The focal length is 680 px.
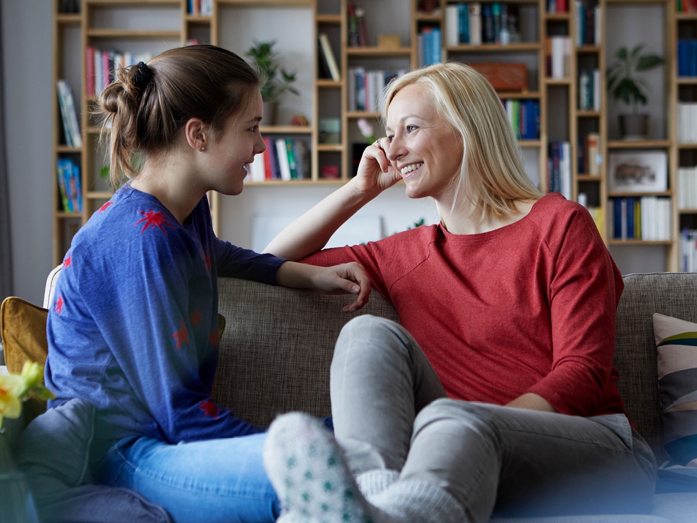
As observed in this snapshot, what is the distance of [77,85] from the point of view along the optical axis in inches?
170

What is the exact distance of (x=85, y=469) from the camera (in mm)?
1072

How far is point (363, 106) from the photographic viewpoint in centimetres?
429

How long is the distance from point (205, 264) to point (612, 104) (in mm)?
3908

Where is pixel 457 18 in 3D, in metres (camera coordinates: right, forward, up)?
(0.67, 4.20, 1.50)

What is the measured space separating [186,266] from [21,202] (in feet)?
11.9

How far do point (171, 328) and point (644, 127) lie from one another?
399cm

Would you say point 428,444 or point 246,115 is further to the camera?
point 246,115

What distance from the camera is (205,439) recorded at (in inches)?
42.1

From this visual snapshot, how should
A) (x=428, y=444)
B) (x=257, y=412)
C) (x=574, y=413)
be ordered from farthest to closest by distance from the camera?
(x=257, y=412)
(x=574, y=413)
(x=428, y=444)

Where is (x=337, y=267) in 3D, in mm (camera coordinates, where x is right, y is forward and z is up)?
(-24, 1525, -14)

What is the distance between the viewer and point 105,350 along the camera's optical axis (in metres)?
1.14

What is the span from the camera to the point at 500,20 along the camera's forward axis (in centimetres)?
425

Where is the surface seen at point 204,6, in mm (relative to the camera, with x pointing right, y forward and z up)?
(-882, 4176, 1560)

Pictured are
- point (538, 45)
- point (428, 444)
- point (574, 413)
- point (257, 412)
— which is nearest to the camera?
point (428, 444)

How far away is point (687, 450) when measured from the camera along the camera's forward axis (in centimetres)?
135

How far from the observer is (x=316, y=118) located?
4188 mm

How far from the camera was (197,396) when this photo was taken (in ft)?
3.55

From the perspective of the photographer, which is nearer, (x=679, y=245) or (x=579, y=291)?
(x=579, y=291)

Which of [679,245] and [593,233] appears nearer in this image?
[593,233]

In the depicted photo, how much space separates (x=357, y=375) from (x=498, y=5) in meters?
3.73

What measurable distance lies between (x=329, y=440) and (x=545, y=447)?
0.41 meters

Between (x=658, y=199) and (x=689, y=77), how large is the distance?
766 millimetres
